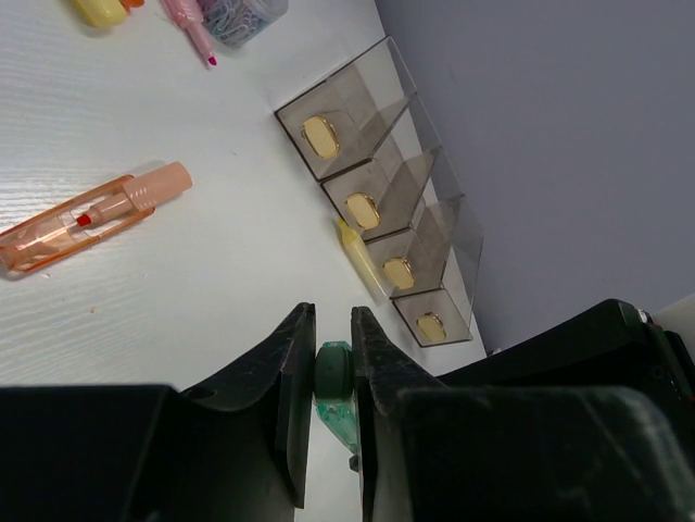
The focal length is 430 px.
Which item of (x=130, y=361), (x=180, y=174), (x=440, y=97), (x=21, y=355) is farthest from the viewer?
(x=440, y=97)

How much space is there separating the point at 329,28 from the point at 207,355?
44.4cm

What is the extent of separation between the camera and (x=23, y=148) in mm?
210

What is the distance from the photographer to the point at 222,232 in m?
0.304

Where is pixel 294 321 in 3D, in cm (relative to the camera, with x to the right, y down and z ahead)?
(-1.6, 1.6, 12.3)

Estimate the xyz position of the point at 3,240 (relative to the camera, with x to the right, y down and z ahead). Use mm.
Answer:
(-156, -12, 190)

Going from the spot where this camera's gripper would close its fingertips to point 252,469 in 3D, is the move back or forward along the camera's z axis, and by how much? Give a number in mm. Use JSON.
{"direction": "back", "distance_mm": 91}

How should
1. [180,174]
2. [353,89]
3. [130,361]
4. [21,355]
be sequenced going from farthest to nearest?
[353,89] → [180,174] → [130,361] → [21,355]

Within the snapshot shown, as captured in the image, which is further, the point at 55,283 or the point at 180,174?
the point at 180,174

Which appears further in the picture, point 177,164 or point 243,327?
point 243,327

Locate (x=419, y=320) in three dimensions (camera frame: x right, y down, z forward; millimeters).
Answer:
(76, 58, 469)

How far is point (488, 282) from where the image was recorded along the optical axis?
2.402 feet

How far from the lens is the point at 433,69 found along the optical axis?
0.712 meters

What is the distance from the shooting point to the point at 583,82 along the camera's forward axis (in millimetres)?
608

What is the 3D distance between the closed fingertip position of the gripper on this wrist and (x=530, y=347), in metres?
0.087

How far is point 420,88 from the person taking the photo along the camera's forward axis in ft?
2.396

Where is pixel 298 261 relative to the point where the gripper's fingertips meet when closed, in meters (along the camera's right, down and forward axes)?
(-0.039, -0.021, 0.217)

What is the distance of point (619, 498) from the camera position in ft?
0.096

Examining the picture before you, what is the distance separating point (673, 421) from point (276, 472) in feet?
0.456

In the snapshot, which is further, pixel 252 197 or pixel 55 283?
pixel 252 197

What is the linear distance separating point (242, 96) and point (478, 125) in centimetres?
45.7

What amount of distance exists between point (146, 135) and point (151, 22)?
0.302 feet

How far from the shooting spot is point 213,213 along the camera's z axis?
30.2cm

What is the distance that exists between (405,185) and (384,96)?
0.151 metres

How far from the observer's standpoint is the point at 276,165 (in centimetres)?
37.4

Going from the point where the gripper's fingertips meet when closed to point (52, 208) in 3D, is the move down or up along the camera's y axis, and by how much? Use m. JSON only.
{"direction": "up", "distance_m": 0.046}

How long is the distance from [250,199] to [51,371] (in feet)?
0.600
